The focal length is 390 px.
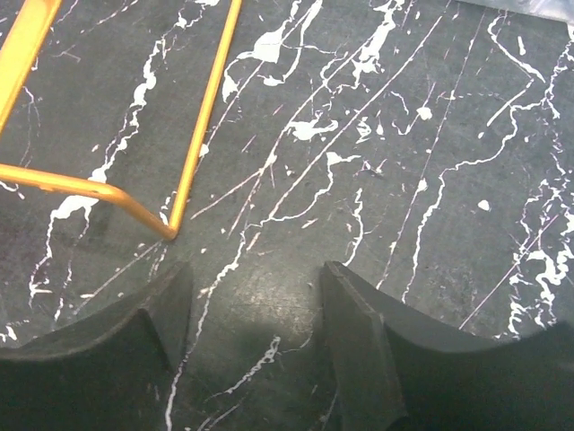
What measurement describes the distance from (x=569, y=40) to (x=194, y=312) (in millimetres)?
221

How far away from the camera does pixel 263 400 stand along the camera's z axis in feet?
0.46

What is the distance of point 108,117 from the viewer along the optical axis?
17.2 cm

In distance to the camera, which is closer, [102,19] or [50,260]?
[50,260]

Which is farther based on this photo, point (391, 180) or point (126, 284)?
point (391, 180)

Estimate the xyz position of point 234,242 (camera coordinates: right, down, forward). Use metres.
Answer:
(-0.022, 0.011, 0.158)

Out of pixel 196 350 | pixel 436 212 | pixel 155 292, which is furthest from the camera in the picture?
pixel 436 212

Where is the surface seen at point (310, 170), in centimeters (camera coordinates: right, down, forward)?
(1.0, -2.0, 17.0)

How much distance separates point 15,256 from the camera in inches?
5.89

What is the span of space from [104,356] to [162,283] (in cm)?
4.6

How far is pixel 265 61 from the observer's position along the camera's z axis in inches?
7.34

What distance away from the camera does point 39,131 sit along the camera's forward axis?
0.550 ft

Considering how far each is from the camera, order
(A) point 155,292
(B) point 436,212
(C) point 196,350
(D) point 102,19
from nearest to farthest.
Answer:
(A) point 155,292 < (C) point 196,350 < (B) point 436,212 < (D) point 102,19

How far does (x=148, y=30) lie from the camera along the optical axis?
7.41 inches

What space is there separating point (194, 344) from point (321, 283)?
0.176ft

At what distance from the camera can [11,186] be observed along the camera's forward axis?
6.25 inches

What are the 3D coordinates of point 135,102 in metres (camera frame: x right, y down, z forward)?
(-0.070, -0.052, 0.175)

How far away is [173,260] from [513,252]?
138 mm

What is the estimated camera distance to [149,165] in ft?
0.54

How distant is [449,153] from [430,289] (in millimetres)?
62

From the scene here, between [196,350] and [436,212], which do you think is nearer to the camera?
[196,350]

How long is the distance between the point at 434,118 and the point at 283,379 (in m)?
0.13

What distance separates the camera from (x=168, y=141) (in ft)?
0.56
